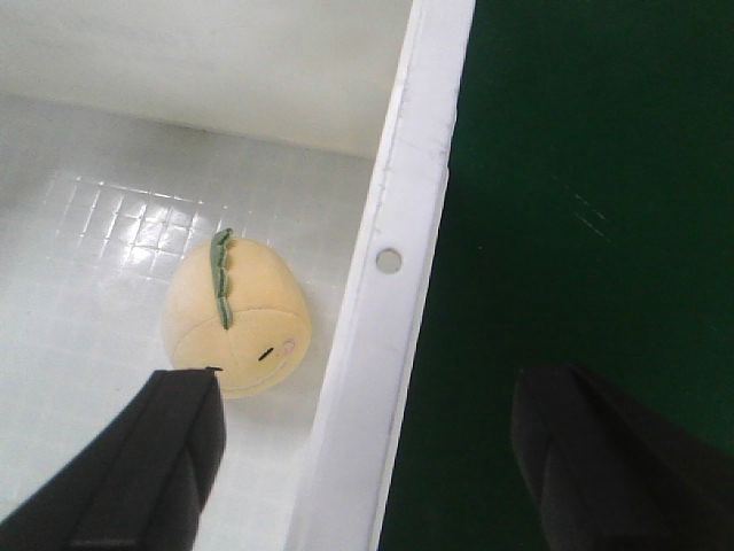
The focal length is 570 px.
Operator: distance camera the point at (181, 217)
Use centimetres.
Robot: 35.9
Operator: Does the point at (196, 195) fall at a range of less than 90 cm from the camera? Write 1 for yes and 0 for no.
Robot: 1
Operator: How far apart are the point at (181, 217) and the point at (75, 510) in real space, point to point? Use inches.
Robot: 12.0
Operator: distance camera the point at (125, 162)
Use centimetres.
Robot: 37.0
